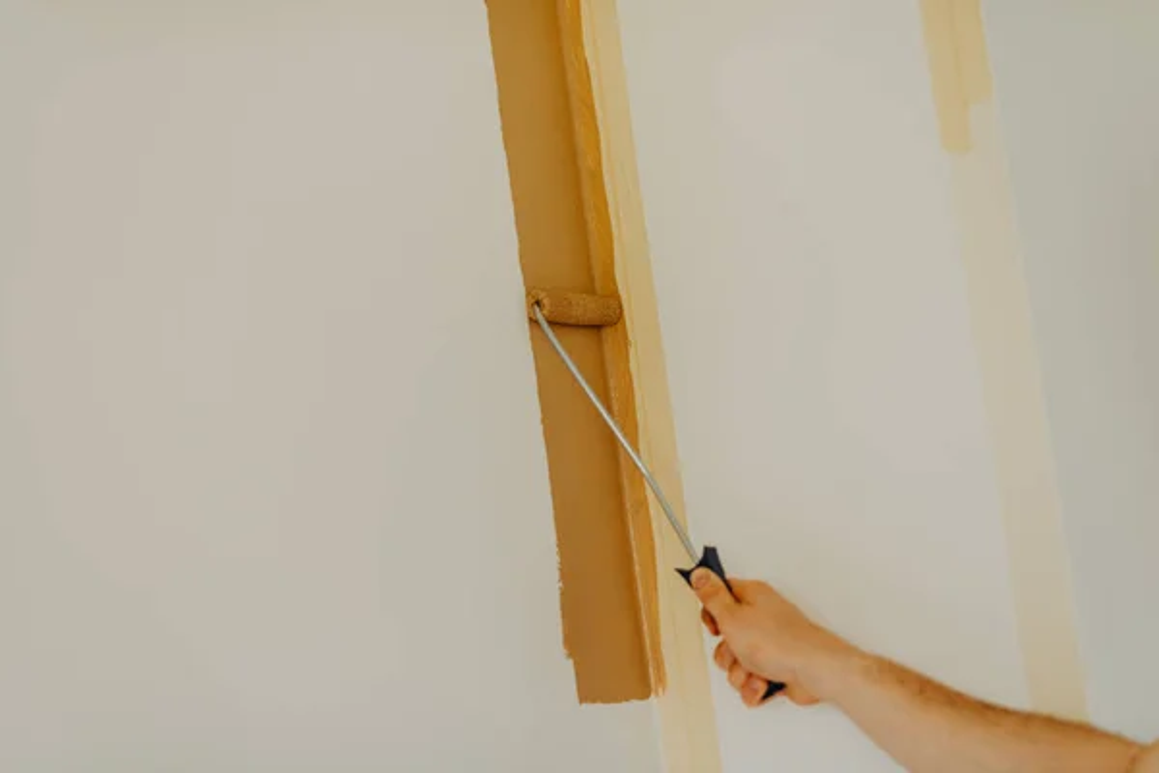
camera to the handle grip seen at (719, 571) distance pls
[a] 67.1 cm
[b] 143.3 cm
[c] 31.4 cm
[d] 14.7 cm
b
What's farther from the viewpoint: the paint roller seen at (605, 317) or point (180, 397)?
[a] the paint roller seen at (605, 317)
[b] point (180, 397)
a
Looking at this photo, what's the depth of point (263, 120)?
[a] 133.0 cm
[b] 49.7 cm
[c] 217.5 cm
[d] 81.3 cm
a
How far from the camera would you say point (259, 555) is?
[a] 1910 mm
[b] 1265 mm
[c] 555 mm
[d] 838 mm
b
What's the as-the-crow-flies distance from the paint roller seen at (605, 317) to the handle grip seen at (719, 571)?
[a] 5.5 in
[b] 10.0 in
b
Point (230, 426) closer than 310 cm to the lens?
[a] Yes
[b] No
a
